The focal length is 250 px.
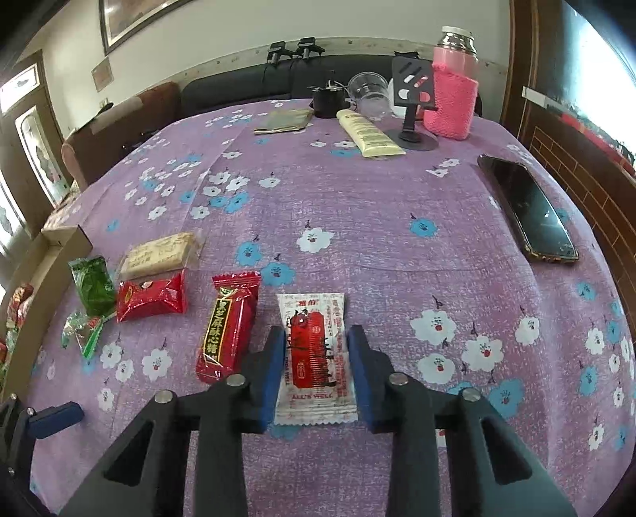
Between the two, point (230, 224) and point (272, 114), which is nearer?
point (230, 224)

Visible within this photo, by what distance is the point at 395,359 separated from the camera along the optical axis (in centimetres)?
11.6

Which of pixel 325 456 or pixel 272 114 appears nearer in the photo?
pixel 325 456

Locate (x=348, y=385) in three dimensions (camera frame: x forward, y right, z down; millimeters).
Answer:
(106, 15, 55)

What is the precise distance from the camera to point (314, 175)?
230 millimetres

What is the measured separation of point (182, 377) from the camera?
116 mm

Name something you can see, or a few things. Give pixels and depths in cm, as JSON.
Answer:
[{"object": "black label strip", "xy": [226, 330], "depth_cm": 11.7}]

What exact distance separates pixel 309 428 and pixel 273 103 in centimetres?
58.6

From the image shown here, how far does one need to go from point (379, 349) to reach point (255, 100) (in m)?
1.47

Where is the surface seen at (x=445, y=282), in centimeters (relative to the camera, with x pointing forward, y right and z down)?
(14.1, 8.2, 0.8)

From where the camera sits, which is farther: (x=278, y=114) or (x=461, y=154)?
(x=278, y=114)

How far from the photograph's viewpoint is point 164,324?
138 mm

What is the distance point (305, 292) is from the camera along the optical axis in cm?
14.6

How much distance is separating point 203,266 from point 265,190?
0.10 metres

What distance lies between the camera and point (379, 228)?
0.18 metres

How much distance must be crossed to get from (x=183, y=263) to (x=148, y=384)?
90mm

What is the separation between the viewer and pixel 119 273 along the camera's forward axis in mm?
173

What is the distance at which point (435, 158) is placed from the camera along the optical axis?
9.58 inches
